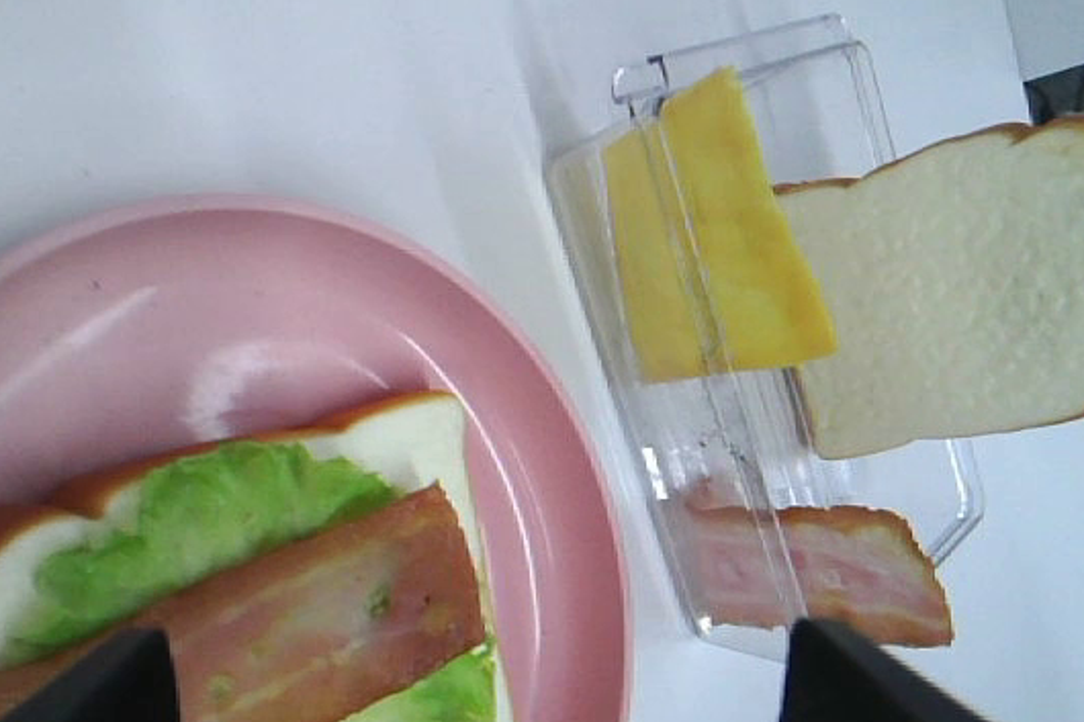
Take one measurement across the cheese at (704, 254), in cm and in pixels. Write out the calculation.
Actual size ≈ 7.4 cm
Edge pixels: (660, 120), (742, 368)
Size in the image = √((742 - 660)² + (368 - 120)²) = 261 px
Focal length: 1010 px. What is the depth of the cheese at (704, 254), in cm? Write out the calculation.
Distance from the camera = focal length · actual size / size in the image = 1010 · 7.4 / 261 = 28.6 cm
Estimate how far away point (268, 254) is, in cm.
23.6
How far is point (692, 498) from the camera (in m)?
0.336
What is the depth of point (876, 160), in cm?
37.7
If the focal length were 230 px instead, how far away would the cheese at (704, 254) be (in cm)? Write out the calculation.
Distance from the camera = focal length · actual size / size in the image = 230 · 7.4 / 261 = 6.5 cm
